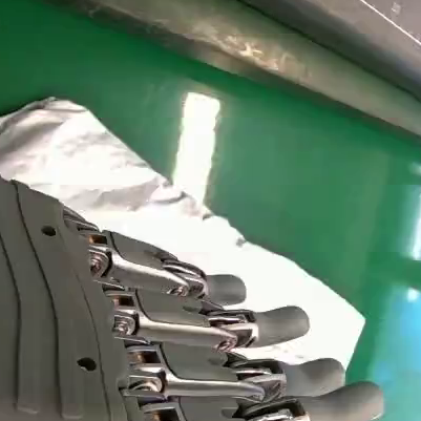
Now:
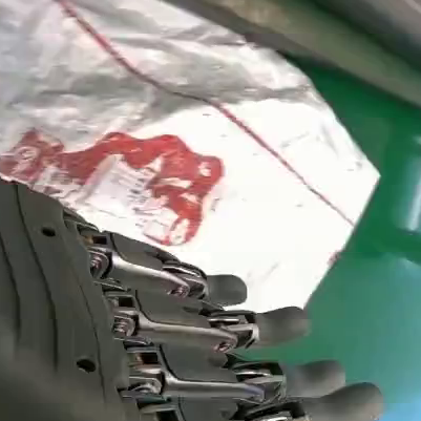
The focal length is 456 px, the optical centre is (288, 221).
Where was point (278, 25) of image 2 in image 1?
[293, 72]
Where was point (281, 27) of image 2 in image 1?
[296, 74]
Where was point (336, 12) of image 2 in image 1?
[348, 55]
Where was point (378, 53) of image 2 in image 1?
[387, 91]
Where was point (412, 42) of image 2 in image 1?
[420, 79]
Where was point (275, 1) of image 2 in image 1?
[291, 49]
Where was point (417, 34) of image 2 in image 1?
out of view
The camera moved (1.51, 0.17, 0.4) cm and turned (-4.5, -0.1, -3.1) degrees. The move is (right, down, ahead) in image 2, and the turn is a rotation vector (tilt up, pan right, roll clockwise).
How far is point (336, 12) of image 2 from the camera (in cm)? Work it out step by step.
In image 1: (348, 55)
Lens distortion: small
Corrected for the turn = (348, 55) rotated by (4.5, 0.1, 3.1) degrees = (361, 17)
Parallax in x = 361 - 336 = 25 px
Pixels from centre = 361 - 288 = 73 px
Depth = (focal length * move right - pixels from centre * move ahead) / parallax = (456 * 1.51 - 73 * 0.4) / 25 = (688.56 - 29.2) / 25 = 659.36 / 25 = 26.4 cm
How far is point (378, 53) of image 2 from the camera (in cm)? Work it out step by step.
In image 1: (387, 91)
Lens distortion: small
Corrected for the turn = (387, 91) rotated by (4.5, 0.1, 3.1) degrees = (398, 57)
Parallax in x = 398 - 378 = 20 px
Pixels from centre = 398 - 288 = 110 px
Depth = (focal length * move right - pixels from centre * move ahead) / parallax = (456 * 1.51 - 110 * 0.4) / 20 = (688.56 - 44) / 20 = 644.56 / 20 = 32.2 cm
